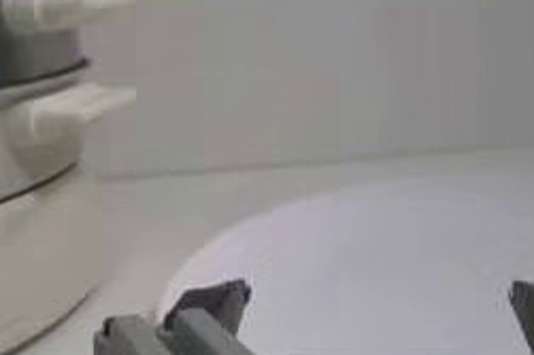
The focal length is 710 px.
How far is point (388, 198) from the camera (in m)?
0.531
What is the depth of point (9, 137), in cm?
37.0
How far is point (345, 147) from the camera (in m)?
0.737
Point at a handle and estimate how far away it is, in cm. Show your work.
Position in the image: (58, 7)
Edges: (3, 10), (111, 10)
Size in pixels = 111 − 3 = 108 px
Real size ≈ 5.4 cm
Depth = focal length × real size / size in pixels = 710 × 5.4 / 108 = 35.5 cm
